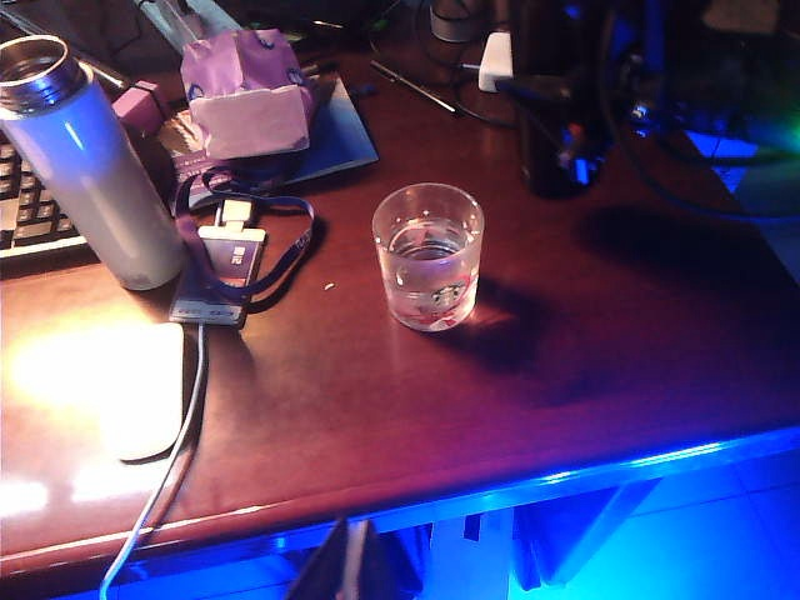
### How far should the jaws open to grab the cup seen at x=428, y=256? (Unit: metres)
I'd say 0.072 m.

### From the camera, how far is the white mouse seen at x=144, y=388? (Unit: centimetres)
About 42.4 cm.

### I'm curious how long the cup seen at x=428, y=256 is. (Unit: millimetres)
I make the cup seen at x=428, y=256 about 115 mm.

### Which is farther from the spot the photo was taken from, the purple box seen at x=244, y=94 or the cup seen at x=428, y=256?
I'd go with the purple box.

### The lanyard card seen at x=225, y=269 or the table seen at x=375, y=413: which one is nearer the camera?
The table sits closer.

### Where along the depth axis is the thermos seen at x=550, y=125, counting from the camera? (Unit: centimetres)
The thermos seen at x=550, y=125 sits about 35.9 cm away.

